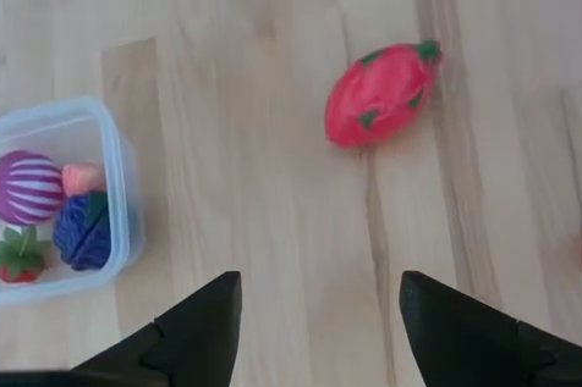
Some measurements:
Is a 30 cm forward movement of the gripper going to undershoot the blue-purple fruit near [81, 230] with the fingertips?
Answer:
No
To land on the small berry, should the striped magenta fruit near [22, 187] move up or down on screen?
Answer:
down
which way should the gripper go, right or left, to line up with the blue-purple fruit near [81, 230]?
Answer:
left
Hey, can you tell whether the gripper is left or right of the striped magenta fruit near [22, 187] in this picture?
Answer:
right
